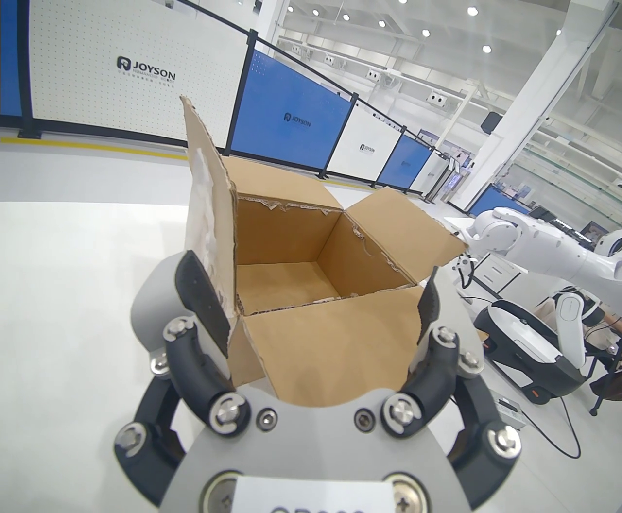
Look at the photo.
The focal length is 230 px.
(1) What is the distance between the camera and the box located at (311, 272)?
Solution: 547 mm
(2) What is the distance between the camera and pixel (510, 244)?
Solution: 521 mm
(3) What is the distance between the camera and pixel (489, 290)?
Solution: 2658 mm
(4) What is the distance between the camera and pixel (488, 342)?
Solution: 1606 mm
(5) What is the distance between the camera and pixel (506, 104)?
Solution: 4651 mm
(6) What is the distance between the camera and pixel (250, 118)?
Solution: 2397 mm
